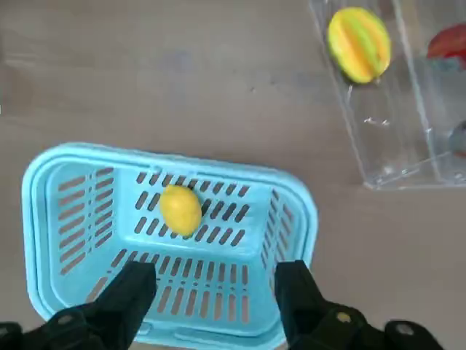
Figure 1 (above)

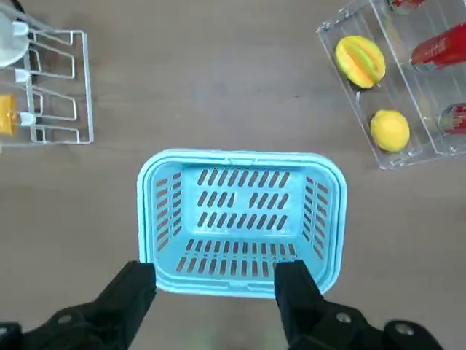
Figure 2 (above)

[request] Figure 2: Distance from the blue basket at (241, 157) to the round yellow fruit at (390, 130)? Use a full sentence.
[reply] In the real scene, the round yellow fruit at (390, 130) and the blue basket at (241, 157) are separated by 30.0 centimeters, point to point.
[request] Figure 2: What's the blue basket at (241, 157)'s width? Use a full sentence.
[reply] Side to side, the width of the blue basket at (241, 157) is about 32.3 centimeters.
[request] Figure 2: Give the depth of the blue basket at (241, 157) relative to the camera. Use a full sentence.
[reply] The photo places the blue basket at (241, 157) at a depth of 42.4 centimeters.
